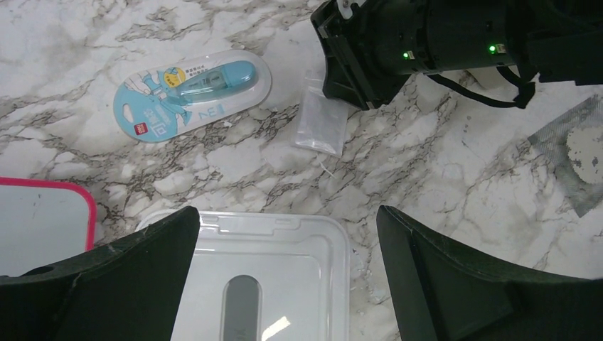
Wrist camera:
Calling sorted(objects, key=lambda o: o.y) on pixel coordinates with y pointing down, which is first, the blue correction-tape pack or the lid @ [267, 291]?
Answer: the blue correction-tape pack
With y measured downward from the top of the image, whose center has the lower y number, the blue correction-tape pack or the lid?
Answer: the blue correction-tape pack
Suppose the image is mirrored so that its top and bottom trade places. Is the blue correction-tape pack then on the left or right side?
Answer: left
